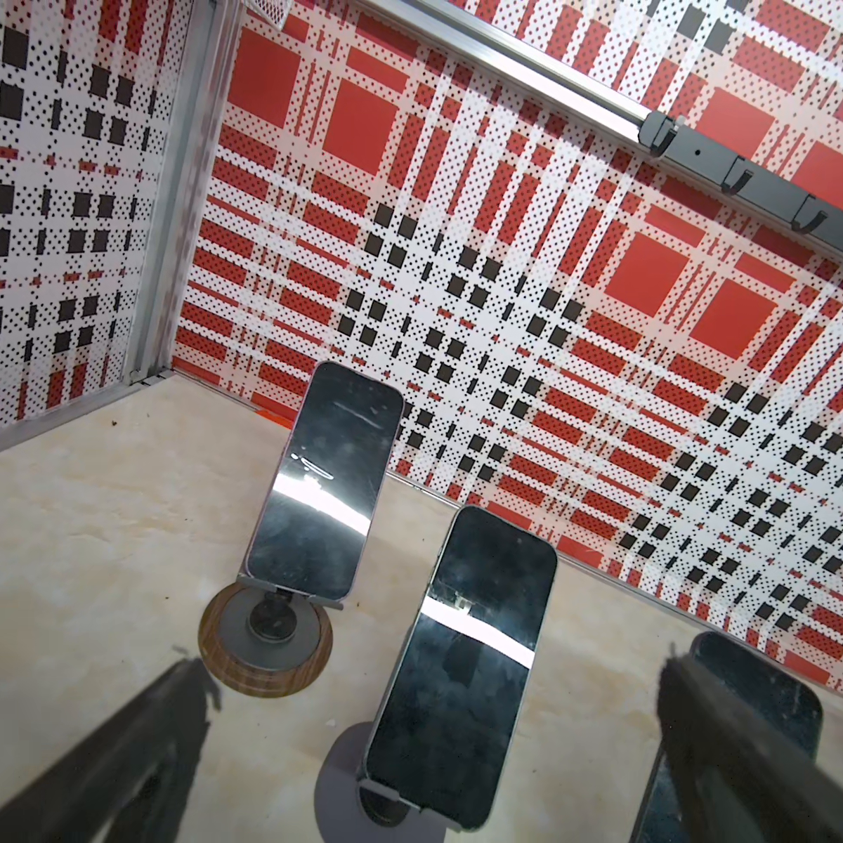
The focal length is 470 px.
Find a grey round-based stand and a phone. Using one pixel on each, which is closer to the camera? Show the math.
Grey round-based stand: at (275, 642), depth ≈ 33.3 cm
Phone: at (444, 724), depth ≈ 25.1 cm
Depths: 25.1 < 33.3
Closer: phone
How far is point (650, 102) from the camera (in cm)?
49.0
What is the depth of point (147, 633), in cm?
31.2
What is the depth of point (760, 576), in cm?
67.0
